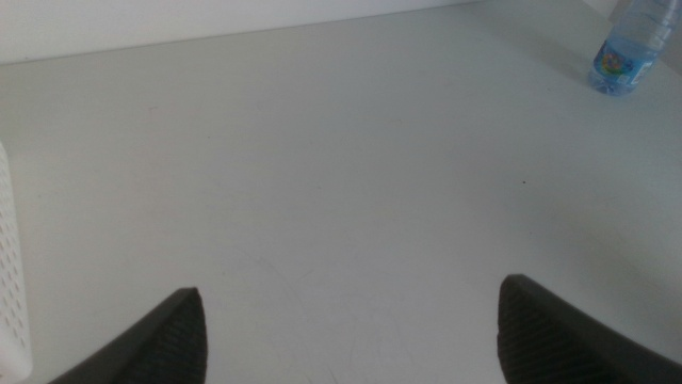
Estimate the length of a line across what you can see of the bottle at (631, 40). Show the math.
Actual span: about 6.2 cm
Endpoints: (612, 29), (657, 55)
Span in pixels = sqrt((657 - 612)^2 + (55 - 29)^2) = 52 px
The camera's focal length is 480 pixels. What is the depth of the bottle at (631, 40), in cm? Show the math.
Distance = focal length * actual span / span in pixels = 480 * 6.2 / 52 = 57.2 cm
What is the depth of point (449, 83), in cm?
62.8
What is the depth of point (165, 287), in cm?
39.2
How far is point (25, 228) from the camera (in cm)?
41.5
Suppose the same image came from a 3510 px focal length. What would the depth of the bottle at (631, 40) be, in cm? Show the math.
Distance = focal length * actual span / span in pixels = 3510 * 6.2 / 52 = 418.5 cm
